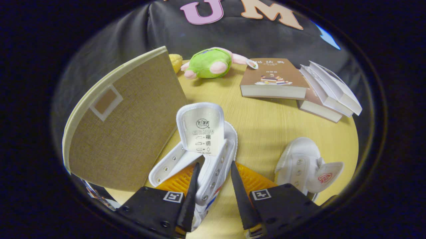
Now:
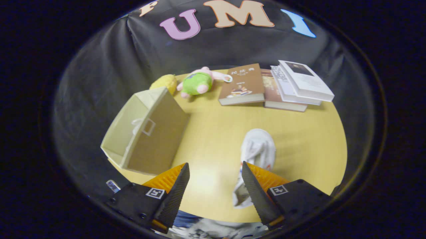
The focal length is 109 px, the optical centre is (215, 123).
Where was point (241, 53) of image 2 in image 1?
[263, 48]
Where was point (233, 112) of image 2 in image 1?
[260, 108]
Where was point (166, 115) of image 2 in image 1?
[149, 89]
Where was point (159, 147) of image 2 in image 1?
[124, 149]
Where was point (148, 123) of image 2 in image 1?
[107, 94]
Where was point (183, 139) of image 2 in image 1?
[171, 140]
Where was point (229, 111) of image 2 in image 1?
[254, 106]
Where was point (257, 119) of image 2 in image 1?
[293, 123]
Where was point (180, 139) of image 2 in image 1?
[166, 138]
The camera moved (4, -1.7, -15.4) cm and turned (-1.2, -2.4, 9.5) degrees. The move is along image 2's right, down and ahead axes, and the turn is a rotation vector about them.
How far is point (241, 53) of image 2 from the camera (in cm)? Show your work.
In image 1: (263, 48)
Lens distortion: too large to triangulate
Estimated depth ≈ 57.7 cm
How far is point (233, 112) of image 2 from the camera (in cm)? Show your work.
In image 1: (260, 108)
Lens distortion: too large to triangulate
Estimated depth ≈ 38.5 cm
